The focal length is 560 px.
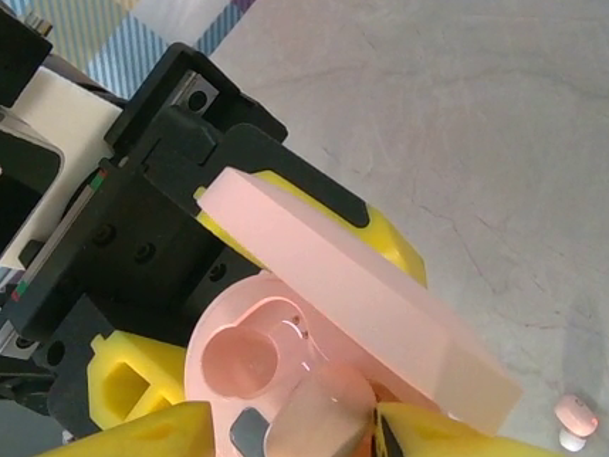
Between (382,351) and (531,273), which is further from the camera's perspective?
(531,273)

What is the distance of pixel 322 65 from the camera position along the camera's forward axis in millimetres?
512

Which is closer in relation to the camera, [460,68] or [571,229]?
[571,229]

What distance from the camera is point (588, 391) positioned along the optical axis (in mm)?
305

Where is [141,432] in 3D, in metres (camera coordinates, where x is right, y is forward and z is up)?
(-0.023, 0.078, -0.029)

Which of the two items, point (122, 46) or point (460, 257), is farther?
point (122, 46)

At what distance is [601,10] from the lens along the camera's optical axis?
0.38 m

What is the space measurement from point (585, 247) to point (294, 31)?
34.9 cm

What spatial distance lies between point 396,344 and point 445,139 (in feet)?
1.14

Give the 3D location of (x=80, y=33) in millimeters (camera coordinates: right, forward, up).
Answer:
(-244, 594, 213)

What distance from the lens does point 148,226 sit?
0.487 ft

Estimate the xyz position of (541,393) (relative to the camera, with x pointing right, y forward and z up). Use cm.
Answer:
(13.3, 31.7, -9.3)

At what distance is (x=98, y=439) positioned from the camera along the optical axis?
7.6 cm

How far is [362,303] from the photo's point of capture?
0.09 metres

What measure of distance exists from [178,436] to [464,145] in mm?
360

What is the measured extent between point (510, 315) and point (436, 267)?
58mm

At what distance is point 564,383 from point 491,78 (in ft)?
0.71

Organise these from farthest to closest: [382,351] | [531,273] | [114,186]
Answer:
[531,273] > [114,186] > [382,351]

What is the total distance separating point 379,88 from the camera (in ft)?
1.52

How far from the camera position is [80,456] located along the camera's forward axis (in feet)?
0.23

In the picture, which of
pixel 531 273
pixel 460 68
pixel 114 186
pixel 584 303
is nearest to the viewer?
pixel 114 186

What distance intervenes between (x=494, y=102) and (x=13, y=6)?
0.47m

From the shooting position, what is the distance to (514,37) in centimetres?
40.9
